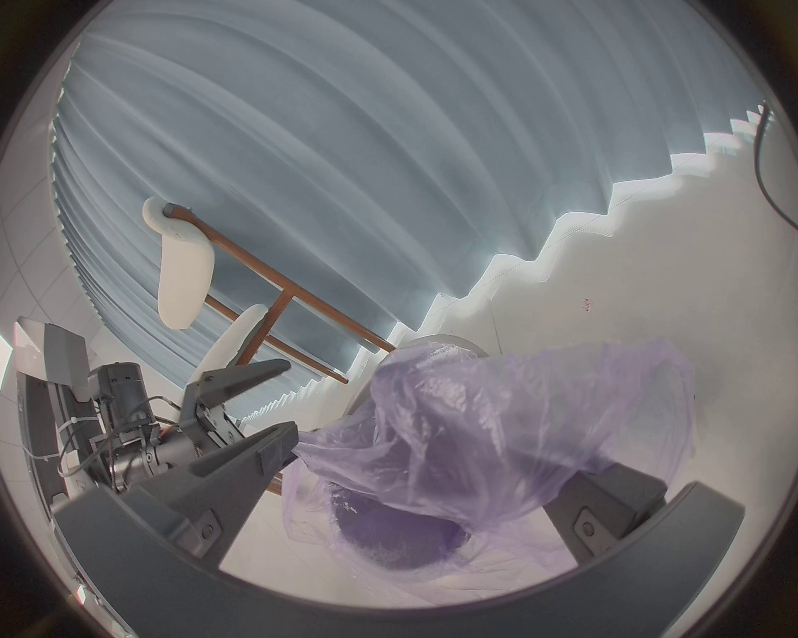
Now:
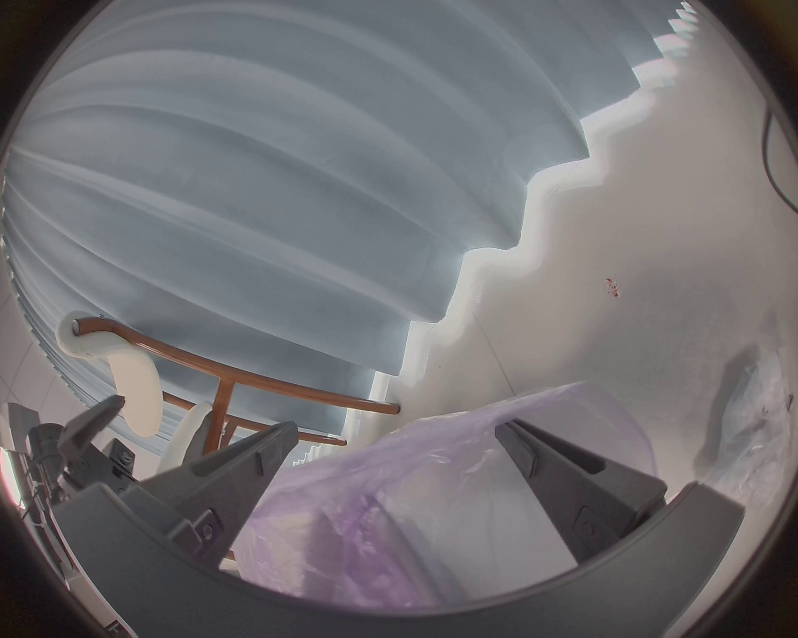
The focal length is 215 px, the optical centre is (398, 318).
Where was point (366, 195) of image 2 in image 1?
[440, 190]
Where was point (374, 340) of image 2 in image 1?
[407, 298]
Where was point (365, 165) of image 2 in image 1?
[449, 171]
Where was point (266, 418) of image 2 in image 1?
[290, 340]
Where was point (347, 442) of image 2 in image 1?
[348, 381]
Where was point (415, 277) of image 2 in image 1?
[455, 260]
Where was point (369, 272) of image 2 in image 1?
[426, 245]
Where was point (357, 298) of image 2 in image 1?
[405, 262]
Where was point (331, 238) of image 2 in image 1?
[409, 213]
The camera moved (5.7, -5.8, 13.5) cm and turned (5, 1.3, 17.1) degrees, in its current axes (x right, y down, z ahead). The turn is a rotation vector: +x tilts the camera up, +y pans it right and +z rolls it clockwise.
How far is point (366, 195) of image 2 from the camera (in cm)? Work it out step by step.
In image 1: (440, 190)
Lens distortion: too large to triangulate
Depth ≈ 33.4 cm
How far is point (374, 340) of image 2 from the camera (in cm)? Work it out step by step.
In image 1: (407, 298)
Lens distortion: small
Without the rotation = (407, 298) rotated by (-5, -1.3, -17.1) degrees = (399, 316)
Parallax in x = 399 − 374 = 25 px
Pixels from centre = 399 − 398 = 1 px
Depth = (focal length × move right − pixels from centre × move ahead) / parallax = (215 × 5.7 − 1 × 13.5) / 25 = (1225.5 − 13.5) / 25 = 1212 / 25 = 48.5 cm
